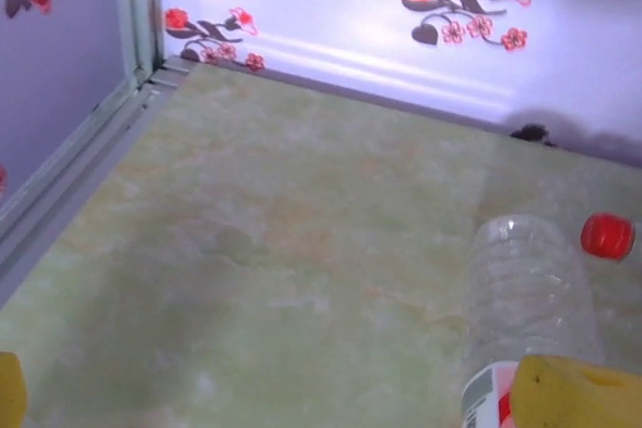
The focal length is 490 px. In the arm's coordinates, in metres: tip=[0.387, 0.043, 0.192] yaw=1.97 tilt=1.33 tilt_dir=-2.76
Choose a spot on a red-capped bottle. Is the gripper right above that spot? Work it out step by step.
Red-capped bottle: pixel (610, 237)
Where the gripper would land: below the image
Gap right in the image ≈ 0.237 m
Gap up in the image ≈ 0.173 m
Image right, in the arm's axes = (cos(yaw), sin(yaw)) = (cos(1.97), sin(1.97)) = (-0.389, 0.921)
Image up, in the arm's axes = (-sin(yaw), cos(yaw)) = (-0.921, -0.389)
Move = gap right × image right + gap up × image up = 0.237 × (-0.389, 0.921) + 0.173 × (-0.921, -0.389) = (-0.252, 0.151) m
New position = tip + move = (0.387, 0.043) + (-0.252, 0.151) = (0.135, 0.194) m
Length of the move = √((-0.252)² + 0.151²) = 0.294 m
Lined up (within 0.02 m)? 0.294 ≥ 0.02, so no
